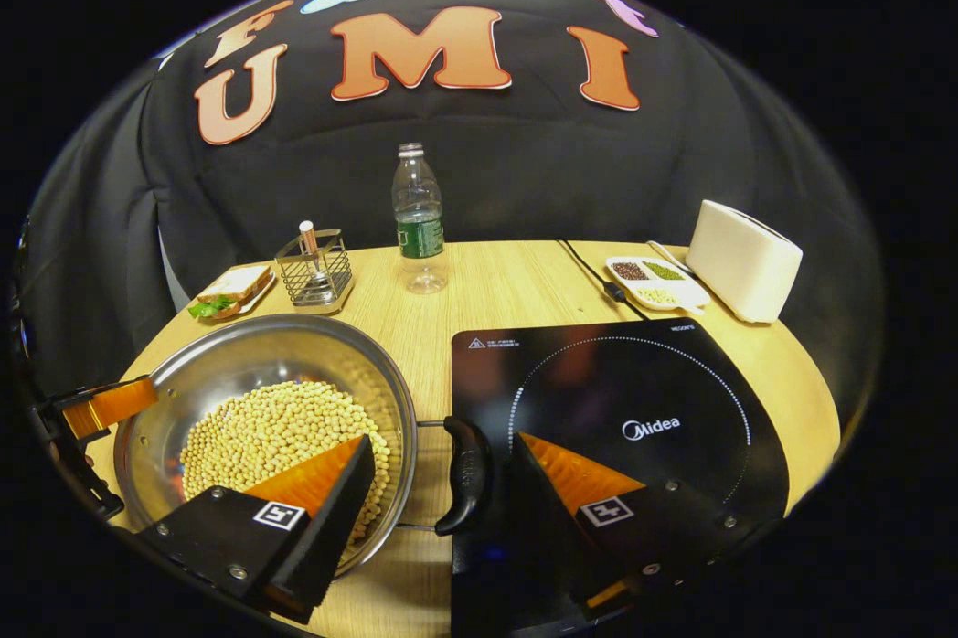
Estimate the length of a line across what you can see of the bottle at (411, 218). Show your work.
Actual span ≈ 6.3 cm
Opposite edges: (395, 220), (442, 215)
Apparent span = √((442 − 395)² + (220 − 215)²) = 47 px
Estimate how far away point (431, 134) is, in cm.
49.3
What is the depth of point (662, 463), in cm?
12.4
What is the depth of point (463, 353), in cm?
25.0
